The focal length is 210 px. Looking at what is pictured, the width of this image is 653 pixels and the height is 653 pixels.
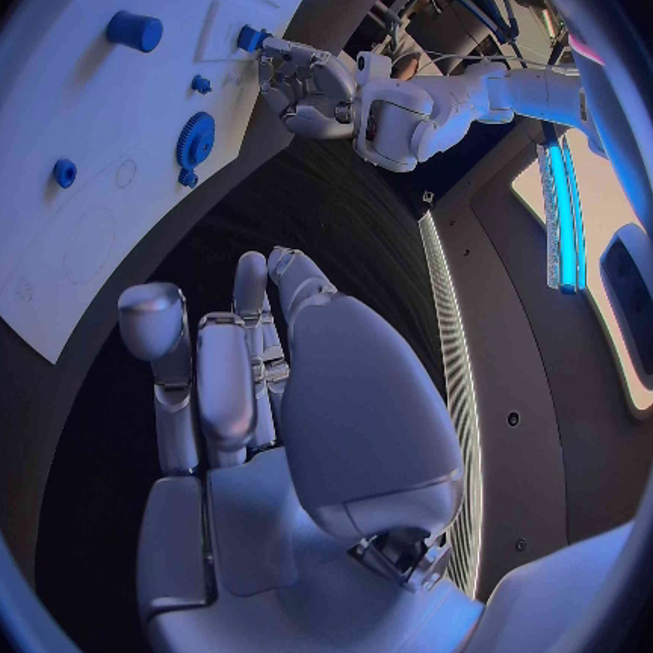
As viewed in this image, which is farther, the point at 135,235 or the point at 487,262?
the point at 487,262

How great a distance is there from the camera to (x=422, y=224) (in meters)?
2.674

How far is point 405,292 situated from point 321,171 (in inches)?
38.58

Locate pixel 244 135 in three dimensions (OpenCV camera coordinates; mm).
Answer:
(-153, -297, 307)

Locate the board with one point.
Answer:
[30,251]

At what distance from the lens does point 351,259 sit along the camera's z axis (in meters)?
1.172

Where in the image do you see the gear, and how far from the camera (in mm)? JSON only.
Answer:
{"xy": [195, 139], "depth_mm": 163}

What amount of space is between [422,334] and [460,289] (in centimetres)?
73.1

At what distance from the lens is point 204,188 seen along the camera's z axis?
0.298 metres

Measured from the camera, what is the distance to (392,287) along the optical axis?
1.371 metres

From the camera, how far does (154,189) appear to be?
160mm

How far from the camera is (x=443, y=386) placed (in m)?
1.435

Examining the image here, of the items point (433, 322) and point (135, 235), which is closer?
point (135, 235)

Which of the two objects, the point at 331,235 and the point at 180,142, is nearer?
the point at 180,142

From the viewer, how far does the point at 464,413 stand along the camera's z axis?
3.954ft

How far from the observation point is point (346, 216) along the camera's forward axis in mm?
1341

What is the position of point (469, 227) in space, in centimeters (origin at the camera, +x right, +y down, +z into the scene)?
(164.2, -89.0, 192.2)

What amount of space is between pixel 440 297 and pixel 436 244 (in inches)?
29.62

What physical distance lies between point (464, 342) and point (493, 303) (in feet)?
1.216
